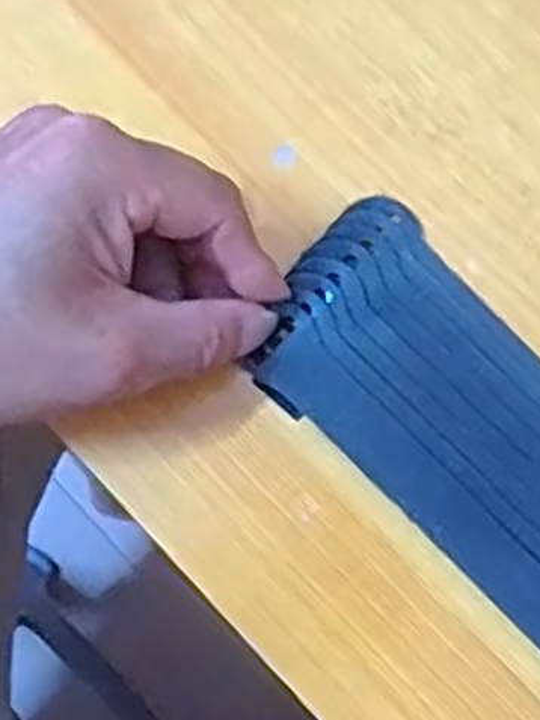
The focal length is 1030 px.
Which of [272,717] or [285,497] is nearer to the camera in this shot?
[285,497]

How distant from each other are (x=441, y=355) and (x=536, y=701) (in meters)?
0.11

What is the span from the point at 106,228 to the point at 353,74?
117 millimetres

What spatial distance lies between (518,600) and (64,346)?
6.10 inches

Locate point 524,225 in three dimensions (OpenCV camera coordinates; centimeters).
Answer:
(8.3, -4.4, 33.0)

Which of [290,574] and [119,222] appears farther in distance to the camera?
[290,574]

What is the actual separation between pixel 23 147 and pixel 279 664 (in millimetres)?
167

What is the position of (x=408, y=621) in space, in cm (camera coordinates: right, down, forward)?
(4.1, 7.8, 31.2)

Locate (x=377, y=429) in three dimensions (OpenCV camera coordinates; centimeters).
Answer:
(3.4, 2.1, 32.5)

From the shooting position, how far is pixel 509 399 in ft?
1.06

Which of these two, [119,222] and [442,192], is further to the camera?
[442,192]

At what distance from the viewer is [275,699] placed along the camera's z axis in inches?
31.34

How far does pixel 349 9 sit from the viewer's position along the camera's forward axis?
0.34 meters

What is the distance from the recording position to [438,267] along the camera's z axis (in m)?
0.33

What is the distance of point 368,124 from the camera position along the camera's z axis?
336 millimetres

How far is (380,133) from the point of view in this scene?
33.5 centimetres

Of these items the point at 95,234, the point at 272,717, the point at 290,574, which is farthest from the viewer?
the point at 272,717

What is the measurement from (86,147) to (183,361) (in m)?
0.07

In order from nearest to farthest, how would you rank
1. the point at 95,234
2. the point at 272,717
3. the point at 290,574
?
the point at 95,234 < the point at 290,574 < the point at 272,717

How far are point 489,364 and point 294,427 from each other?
2.54 inches

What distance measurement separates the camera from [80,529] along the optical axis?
79.2 centimetres

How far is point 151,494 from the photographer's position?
32.2 cm

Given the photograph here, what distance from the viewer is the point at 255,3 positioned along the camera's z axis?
34.4cm
